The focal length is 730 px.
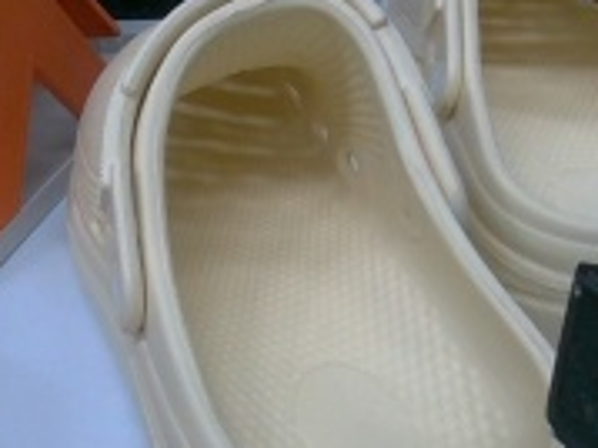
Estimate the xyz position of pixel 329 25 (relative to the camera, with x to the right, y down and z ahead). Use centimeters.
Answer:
(0.7, -5.4, 20.6)

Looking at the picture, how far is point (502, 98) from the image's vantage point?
0.982 feet

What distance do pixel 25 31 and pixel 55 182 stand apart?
0.216 ft

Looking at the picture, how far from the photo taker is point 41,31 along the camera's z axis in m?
0.287

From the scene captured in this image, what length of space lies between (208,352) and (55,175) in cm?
15.7

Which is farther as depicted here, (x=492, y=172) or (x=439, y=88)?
(x=439, y=88)

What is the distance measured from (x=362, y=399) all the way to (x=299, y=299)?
0.041 metres

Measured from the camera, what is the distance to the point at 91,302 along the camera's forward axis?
25.5 cm

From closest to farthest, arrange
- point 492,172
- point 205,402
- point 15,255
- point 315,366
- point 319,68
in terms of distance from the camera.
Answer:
1. point 205,402
2. point 315,366
3. point 492,172
4. point 319,68
5. point 15,255

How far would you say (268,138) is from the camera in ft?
0.974

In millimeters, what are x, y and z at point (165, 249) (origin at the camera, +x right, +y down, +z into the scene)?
(-32, 6, 172)

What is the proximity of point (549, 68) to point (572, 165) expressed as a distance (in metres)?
0.094

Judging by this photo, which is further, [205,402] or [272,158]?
[272,158]

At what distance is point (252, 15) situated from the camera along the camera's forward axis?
0.652ft

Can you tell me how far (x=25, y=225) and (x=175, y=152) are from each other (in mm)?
70

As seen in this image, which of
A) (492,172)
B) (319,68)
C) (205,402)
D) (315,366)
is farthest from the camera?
(319,68)

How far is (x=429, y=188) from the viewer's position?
185 millimetres

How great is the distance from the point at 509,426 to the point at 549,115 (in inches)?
6.15

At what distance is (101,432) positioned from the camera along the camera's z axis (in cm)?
20.7

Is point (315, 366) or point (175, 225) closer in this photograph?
point (315, 366)

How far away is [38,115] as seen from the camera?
0.383 metres

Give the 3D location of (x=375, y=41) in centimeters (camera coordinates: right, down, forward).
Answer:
(1.9, -4.8, 20.1)

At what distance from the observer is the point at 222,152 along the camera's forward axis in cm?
29.2
